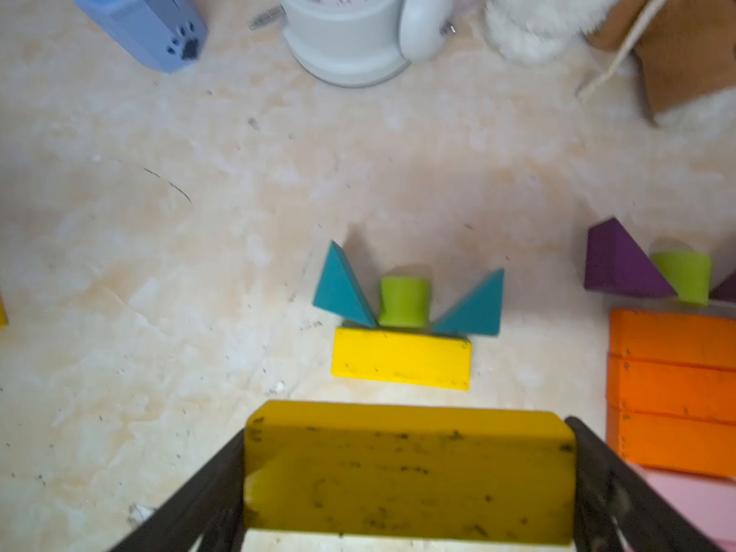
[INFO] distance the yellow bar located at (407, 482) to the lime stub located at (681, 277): 0.22 metres
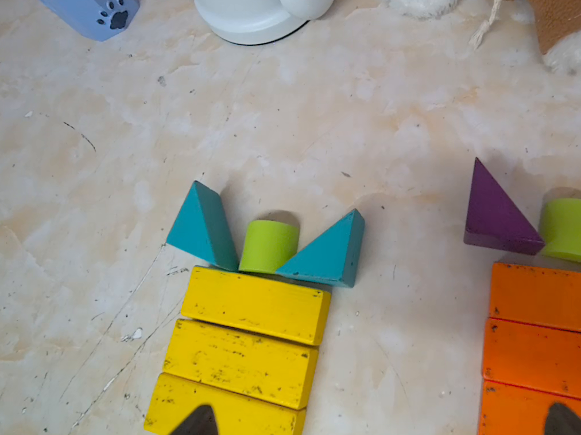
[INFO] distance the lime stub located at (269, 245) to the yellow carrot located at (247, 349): 0.06 metres
